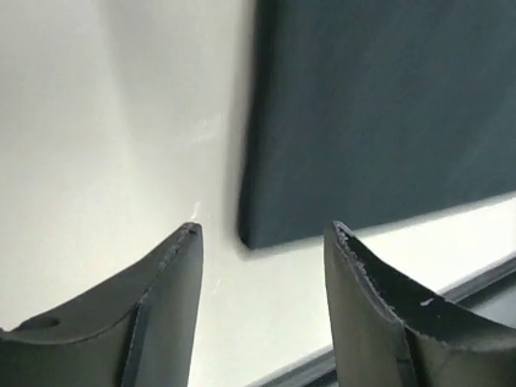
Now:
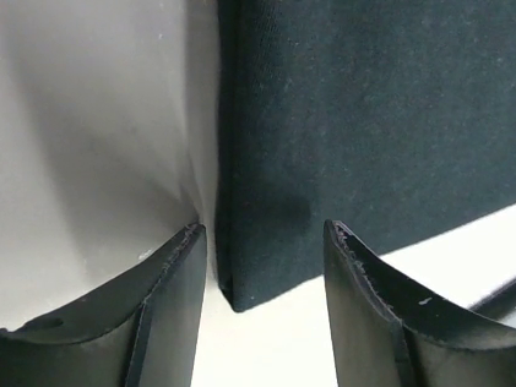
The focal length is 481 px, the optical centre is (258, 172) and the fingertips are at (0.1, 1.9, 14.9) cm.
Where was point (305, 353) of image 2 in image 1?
[305, 302]
